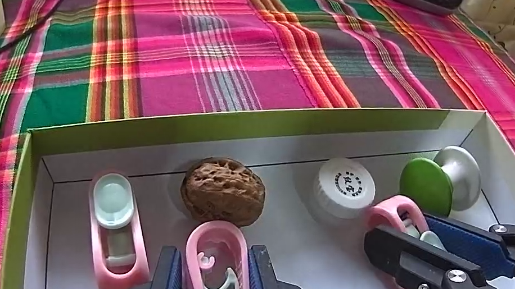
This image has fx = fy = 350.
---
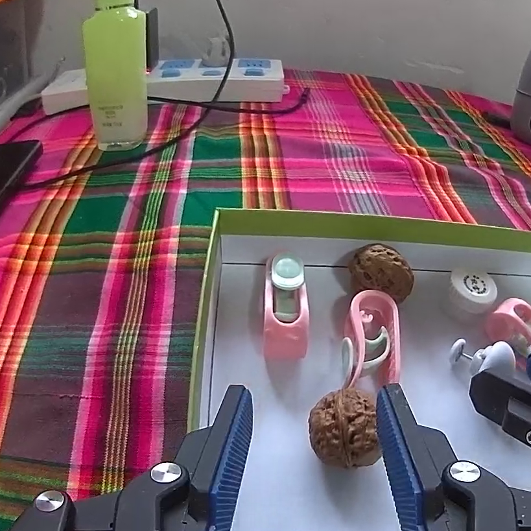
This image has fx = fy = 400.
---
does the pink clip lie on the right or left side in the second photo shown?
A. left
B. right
B. right
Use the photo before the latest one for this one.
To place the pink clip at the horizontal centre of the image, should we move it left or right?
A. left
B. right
B. right
